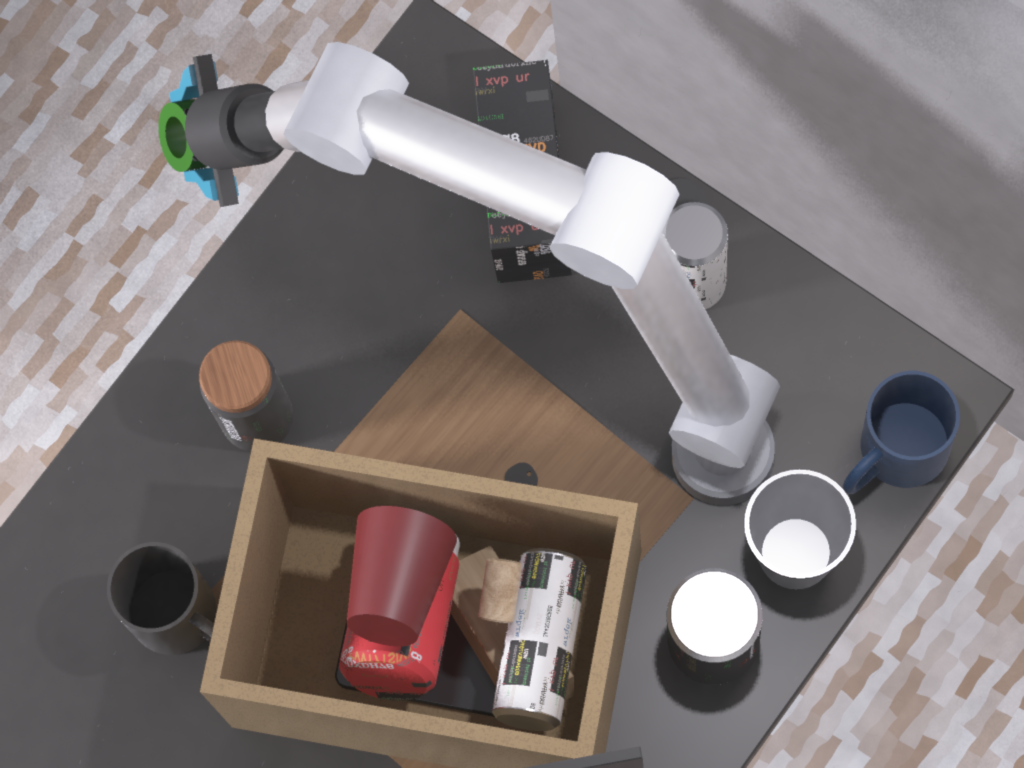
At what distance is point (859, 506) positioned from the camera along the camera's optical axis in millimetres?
2512

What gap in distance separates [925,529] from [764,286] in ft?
2.592

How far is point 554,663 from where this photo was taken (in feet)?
7.753

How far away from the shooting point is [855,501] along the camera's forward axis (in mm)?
2513

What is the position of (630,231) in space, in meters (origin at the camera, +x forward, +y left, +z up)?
(2.018, -0.077, 0.100)

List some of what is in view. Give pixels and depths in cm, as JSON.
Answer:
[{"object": "cup", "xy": [396, 573], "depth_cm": 231.7}, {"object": "cylinder", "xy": [500, 590], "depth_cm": 236.4}]

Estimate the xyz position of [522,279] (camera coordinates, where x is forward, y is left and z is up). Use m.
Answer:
(2.575, -0.009, 0.087)

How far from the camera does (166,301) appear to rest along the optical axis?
11.153 ft

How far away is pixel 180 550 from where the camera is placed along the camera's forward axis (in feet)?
7.978

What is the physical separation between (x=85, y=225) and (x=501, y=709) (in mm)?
1244

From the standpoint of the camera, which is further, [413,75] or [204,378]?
[413,75]

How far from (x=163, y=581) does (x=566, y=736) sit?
1.160 feet

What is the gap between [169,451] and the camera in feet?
8.389

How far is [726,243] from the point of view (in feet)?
8.019

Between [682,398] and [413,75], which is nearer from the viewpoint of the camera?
[682,398]

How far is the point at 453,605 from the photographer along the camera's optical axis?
2.465 m

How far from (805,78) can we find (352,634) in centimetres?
72.3
